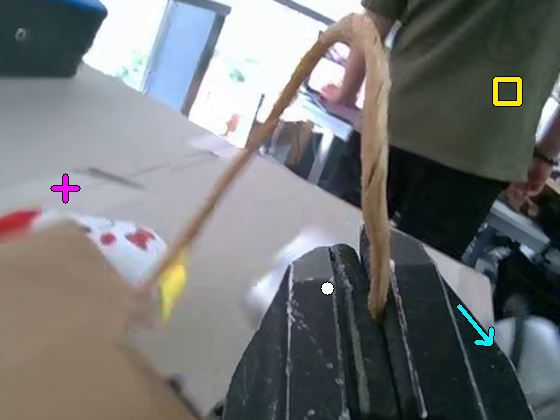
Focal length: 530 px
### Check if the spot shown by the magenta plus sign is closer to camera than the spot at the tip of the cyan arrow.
no

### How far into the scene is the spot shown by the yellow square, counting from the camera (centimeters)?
100.4

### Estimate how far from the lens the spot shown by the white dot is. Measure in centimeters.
7.2

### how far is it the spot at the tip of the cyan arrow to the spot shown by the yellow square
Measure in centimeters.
105.4

